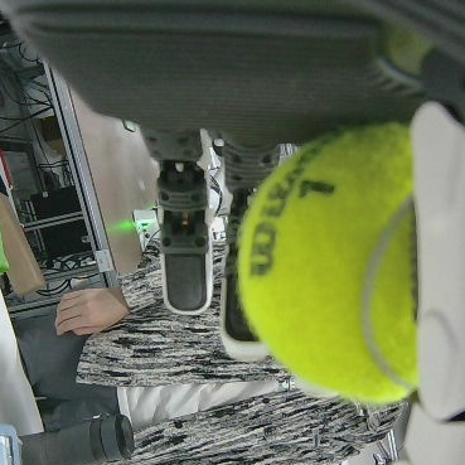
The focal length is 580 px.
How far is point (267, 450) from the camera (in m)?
1.41
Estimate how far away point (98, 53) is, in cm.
8.1
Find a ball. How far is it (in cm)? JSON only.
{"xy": [327, 233], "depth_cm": 9.8}
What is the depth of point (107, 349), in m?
1.28
